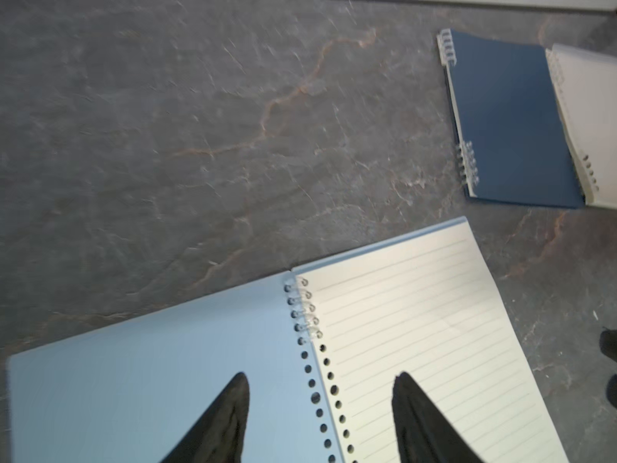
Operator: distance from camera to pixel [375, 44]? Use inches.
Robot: Roughly 11.5 in from the viewpoint.
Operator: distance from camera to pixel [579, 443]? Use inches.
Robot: Roughly 8.2 in from the viewpoint.
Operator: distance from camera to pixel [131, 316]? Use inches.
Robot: Roughly 7.4 in from the viewpoint.
